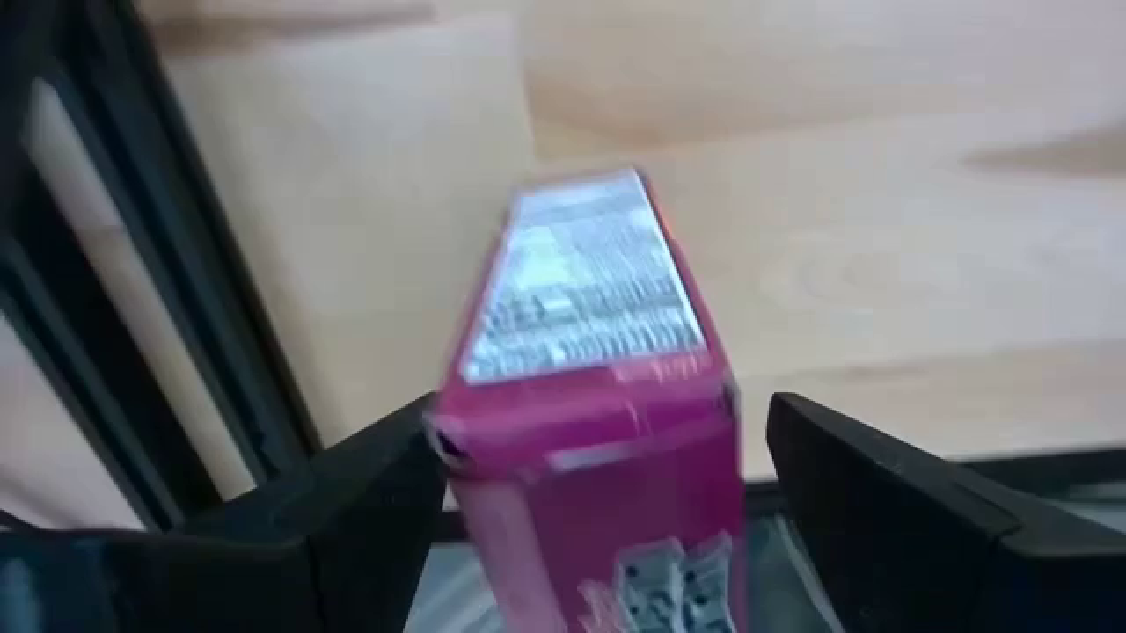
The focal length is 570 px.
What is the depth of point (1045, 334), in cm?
22.2
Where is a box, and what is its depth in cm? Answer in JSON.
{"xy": [584, 415], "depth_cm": 8.0}
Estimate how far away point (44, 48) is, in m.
0.157
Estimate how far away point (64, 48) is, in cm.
16.0
